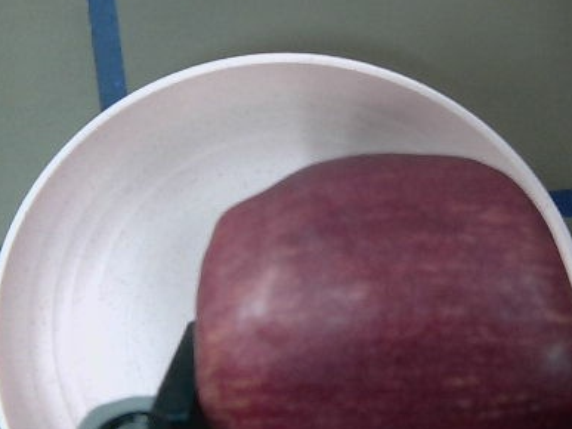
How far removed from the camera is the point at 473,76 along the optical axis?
23.3cm

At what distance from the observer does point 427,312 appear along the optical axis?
106 mm

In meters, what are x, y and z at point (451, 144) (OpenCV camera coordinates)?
(0.053, -0.023, 0.219)

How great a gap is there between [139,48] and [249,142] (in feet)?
0.170

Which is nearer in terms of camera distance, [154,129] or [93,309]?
[154,129]

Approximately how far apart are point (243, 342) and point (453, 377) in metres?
0.033

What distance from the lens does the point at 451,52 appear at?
233 millimetres

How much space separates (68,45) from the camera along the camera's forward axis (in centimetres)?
24.7

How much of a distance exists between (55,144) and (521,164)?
6.36 inches

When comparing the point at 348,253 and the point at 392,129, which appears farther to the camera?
the point at 392,129

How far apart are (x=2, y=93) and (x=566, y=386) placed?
8.52 inches

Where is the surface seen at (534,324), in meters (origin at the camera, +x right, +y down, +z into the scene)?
(0.039, 0.018, 0.108)

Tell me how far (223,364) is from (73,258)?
147 mm

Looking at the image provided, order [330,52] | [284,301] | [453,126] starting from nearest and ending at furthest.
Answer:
[284,301]
[453,126]
[330,52]

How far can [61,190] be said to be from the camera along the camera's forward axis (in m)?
0.232

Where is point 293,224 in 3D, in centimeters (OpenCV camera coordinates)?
(0.1, 0.2, 11.7)

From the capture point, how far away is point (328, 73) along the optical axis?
21.7 cm

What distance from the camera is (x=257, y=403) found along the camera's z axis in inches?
4.64

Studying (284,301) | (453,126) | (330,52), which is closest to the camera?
(284,301)

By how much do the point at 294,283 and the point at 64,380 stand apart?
0.171 m

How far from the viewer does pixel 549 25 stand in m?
0.228

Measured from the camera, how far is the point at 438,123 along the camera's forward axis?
0.217m

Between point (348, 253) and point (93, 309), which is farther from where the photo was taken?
point (93, 309)
